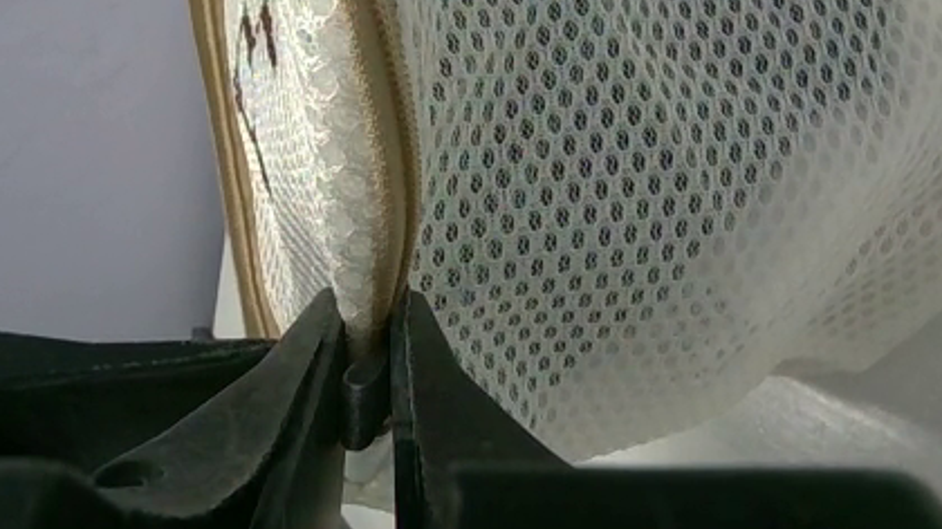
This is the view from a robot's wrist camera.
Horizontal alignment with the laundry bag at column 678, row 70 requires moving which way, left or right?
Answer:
right
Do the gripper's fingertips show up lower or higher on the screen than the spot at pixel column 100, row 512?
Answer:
higher
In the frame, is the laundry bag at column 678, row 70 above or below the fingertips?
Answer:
above
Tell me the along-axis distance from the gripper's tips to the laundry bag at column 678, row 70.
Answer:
3.4 cm
